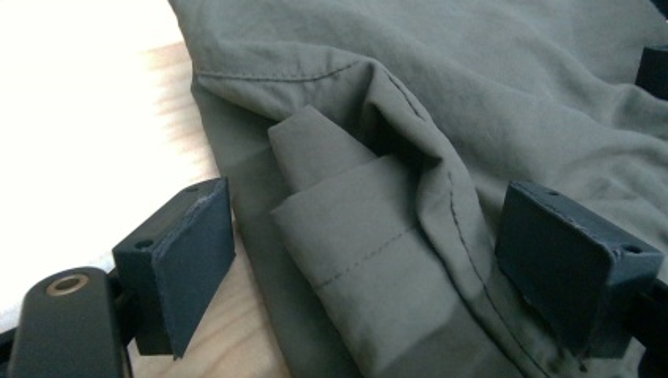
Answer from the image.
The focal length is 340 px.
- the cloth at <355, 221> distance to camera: 89 millimeters
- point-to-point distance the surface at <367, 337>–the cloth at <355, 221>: 28 millimeters
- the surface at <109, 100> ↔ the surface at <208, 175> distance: 51 millimeters
